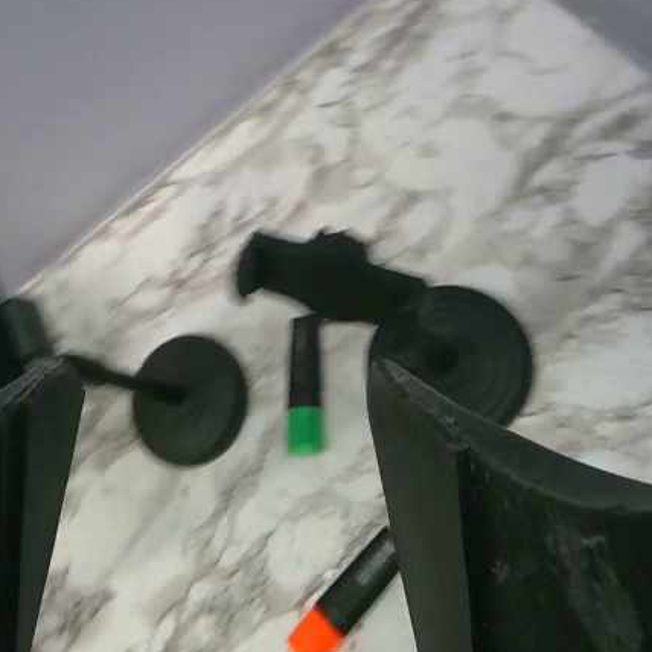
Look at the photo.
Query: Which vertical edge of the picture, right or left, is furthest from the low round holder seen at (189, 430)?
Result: right
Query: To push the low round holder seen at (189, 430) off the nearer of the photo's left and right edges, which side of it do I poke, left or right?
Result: right
